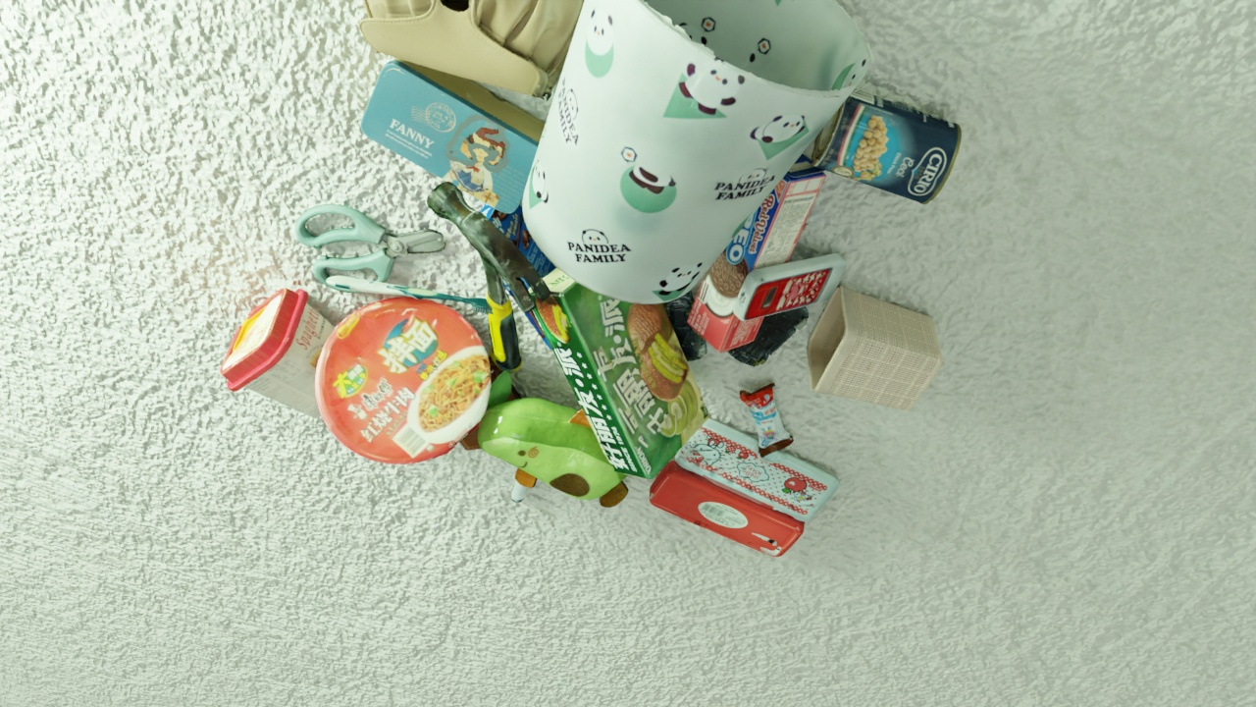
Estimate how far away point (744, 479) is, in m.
1.111
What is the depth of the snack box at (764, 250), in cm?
88.9
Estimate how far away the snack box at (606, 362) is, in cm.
95.0
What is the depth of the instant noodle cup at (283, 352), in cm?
105.5
